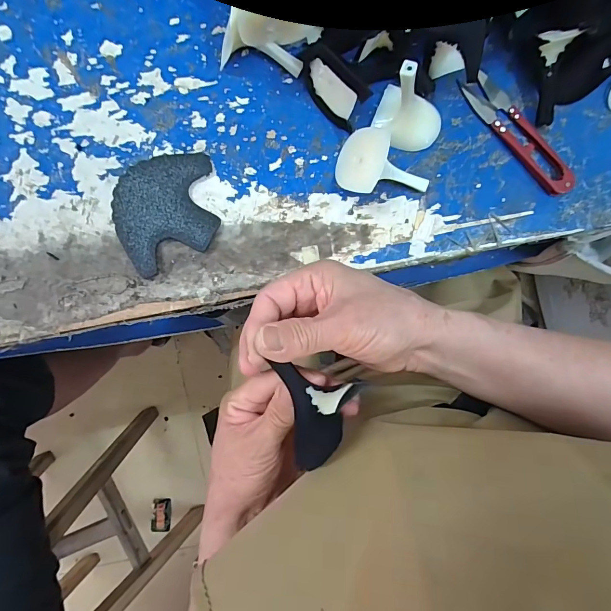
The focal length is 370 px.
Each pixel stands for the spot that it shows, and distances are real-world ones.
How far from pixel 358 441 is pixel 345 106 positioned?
0.230 m

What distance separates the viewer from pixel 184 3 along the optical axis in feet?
0.918

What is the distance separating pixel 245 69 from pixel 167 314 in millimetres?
199

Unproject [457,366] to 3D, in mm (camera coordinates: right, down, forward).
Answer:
(96, 39, 233)

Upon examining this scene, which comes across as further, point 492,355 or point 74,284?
point 74,284

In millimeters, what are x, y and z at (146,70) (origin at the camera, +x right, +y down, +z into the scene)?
(-121, -180, 280)

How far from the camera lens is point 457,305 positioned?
0.431 meters

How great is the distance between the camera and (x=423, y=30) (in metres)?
0.256

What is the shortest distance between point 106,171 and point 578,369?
35.9 cm

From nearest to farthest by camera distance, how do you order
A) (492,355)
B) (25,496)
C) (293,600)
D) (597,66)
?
1. (293,600)
2. (492,355)
3. (597,66)
4. (25,496)

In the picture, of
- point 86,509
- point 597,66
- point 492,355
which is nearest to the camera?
point 492,355

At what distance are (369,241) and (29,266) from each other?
0.866 feet

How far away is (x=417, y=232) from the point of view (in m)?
0.289

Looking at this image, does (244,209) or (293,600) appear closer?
(293,600)

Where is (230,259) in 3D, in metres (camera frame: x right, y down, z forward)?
(-0.058, -0.036, 0.286)

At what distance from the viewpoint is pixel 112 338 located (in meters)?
0.392

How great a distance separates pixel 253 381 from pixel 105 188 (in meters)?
0.188

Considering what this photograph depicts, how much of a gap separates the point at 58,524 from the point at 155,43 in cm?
71.6

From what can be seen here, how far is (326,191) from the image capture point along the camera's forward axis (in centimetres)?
28.6

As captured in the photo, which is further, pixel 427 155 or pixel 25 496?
pixel 25 496

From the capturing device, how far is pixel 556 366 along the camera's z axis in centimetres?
23.1

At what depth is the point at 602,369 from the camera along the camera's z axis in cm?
23.4

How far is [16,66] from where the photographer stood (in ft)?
0.905
